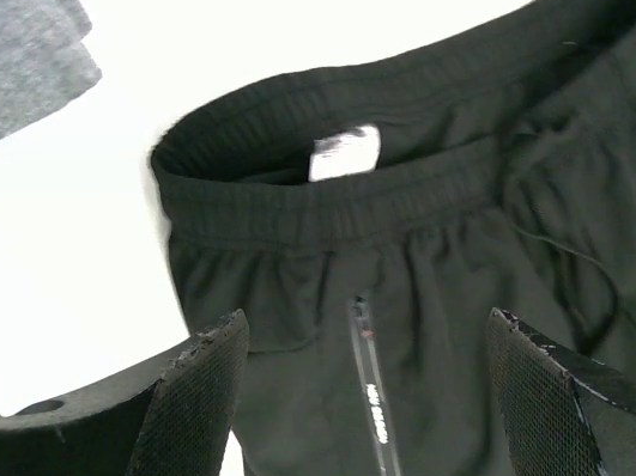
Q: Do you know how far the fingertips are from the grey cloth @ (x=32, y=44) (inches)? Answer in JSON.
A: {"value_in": 5.2}
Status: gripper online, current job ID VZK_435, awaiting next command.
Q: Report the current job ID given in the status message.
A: The current job ID is VZK_435.
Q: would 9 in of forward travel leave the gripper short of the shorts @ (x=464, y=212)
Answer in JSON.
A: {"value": false}
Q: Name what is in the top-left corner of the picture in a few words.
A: A piece of grey fabric-like material
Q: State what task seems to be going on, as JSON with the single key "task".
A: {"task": "handling a garment laid on a white surface, possibly to fold or straighten it"}
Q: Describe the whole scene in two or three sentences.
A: A dark garment with an elastic waistband, a drawstring and a zipper lies on a white surface. A piece of grey material is partly visible nearby, and two dark, ridged gripper fingers reach in from the bottom edge.
